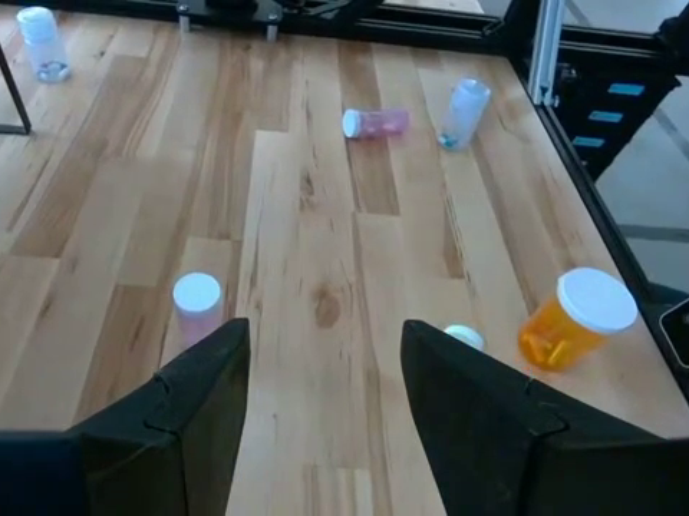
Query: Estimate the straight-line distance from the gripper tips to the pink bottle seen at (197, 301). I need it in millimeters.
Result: 161 millimeters
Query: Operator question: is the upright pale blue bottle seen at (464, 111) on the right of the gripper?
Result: yes
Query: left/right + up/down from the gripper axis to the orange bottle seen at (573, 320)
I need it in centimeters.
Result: right: 15.8 centimeters and down: 7.2 centimeters
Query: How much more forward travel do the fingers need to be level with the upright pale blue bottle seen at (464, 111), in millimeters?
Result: 359 millimeters
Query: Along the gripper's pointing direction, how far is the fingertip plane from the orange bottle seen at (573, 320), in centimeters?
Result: 15.3 centimeters
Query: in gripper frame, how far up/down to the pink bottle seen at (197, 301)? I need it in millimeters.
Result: down: 53 millimeters
